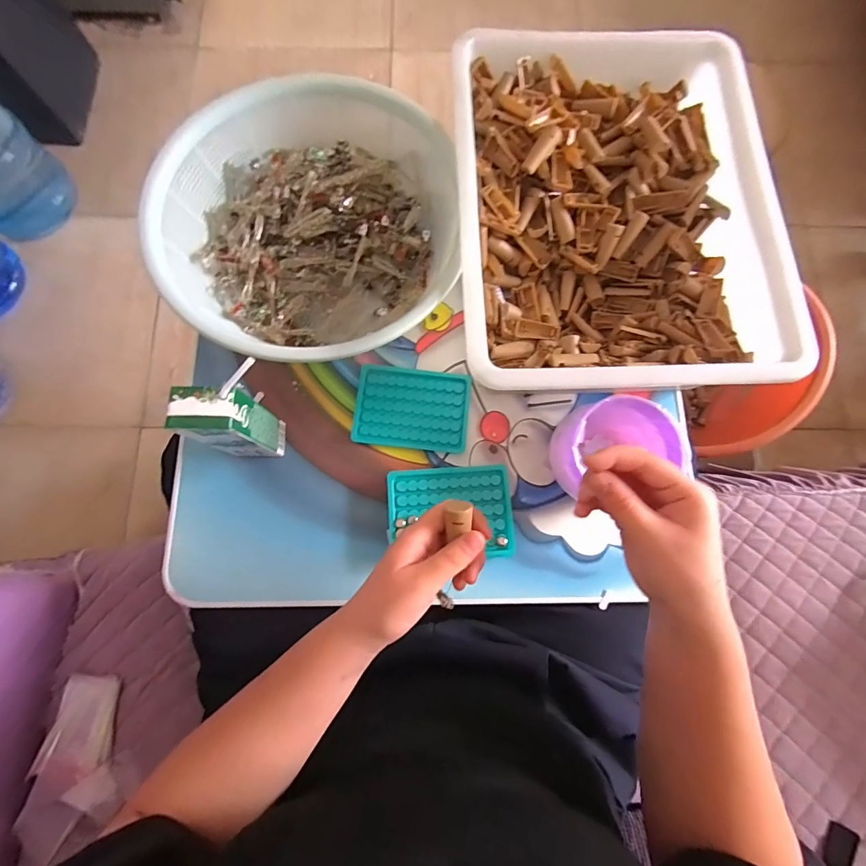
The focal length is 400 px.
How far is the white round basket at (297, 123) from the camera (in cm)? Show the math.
Opposite edges: (138, 218), (459, 218)
Real size ≈ 36.5 cm
Apparent size = 459 - 138 = 321 px
Depth = focal length × real size / apparent size = 400 × 36.5 / 321 = 45.5 cm
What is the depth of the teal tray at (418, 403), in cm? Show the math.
Opposite edges: (355, 402), (468, 416)
Real size ≈ 13.3 cm
Apparent size = √((468 - 355)² + (416 - 402)²) = 114 px
Depth = focal length × real size / apparent size = 400 × 13.3 / 114 = 46.7 cm
